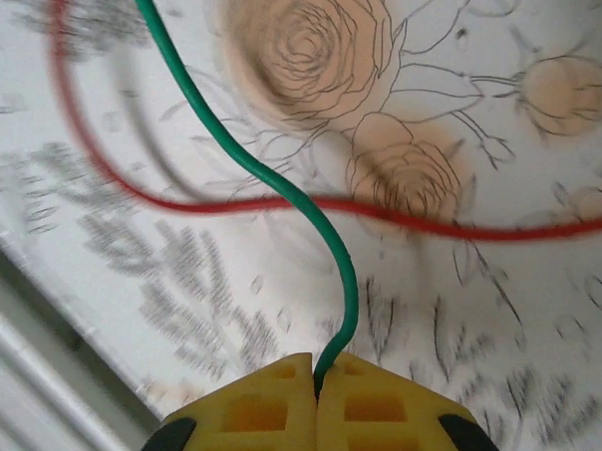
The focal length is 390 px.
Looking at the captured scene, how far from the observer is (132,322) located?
12.6cm

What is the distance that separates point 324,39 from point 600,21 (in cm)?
5.6

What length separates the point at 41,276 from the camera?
0.421 ft

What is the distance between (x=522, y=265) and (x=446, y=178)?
0.03m

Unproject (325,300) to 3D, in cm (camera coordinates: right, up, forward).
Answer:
(0.7, -2.1, 10.9)

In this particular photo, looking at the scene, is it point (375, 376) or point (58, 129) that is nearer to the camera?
point (375, 376)

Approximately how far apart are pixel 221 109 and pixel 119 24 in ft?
0.11

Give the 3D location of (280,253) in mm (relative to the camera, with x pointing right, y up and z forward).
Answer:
(-6, -8, 107)

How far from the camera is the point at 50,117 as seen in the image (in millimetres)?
109

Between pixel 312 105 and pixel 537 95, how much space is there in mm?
49

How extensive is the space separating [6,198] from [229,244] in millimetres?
73

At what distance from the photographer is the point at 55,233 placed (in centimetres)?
12.1

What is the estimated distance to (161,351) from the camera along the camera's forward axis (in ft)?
0.42

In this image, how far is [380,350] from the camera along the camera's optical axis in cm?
11.0

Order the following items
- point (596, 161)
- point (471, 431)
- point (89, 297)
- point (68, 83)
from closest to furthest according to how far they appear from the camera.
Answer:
point (471, 431) < point (596, 161) < point (68, 83) < point (89, 297)

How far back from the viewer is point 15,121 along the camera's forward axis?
0.365 feet

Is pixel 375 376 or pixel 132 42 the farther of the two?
pixel 132 42

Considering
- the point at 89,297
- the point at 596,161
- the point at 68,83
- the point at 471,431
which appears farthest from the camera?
the point at 89,297

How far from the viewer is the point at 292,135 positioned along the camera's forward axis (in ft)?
0.31

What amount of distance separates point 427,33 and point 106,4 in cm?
7.7

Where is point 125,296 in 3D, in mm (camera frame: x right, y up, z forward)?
(-55, -22, 124)

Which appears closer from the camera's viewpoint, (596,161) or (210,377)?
(596,161)

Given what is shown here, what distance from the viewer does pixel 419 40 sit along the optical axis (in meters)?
0.08
